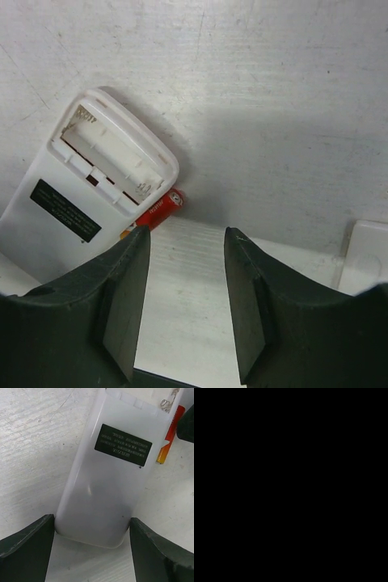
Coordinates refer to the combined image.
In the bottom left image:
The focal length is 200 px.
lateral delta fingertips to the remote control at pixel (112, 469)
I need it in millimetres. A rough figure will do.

right by 14

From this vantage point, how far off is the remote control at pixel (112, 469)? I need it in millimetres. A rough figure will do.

135

